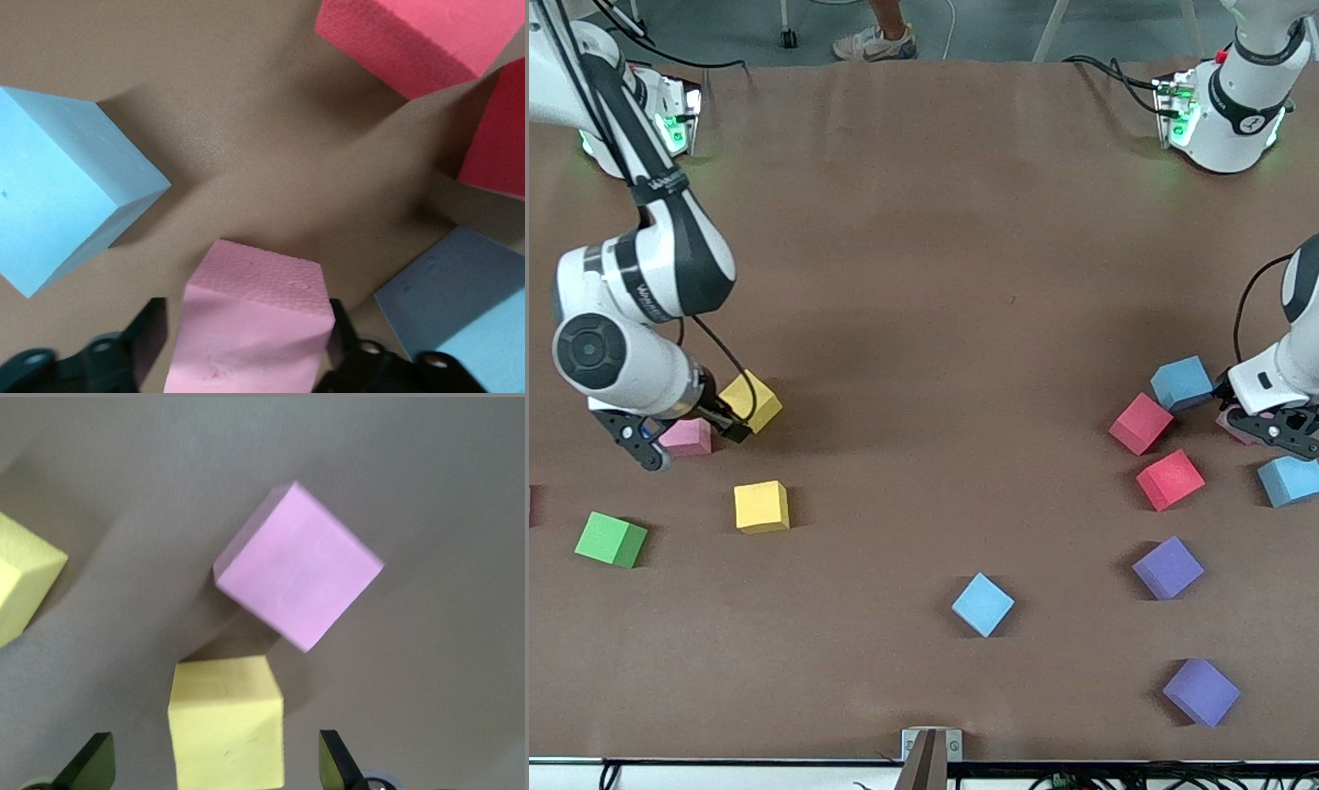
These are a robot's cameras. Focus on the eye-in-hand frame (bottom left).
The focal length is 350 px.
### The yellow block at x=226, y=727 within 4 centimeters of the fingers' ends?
Yes.

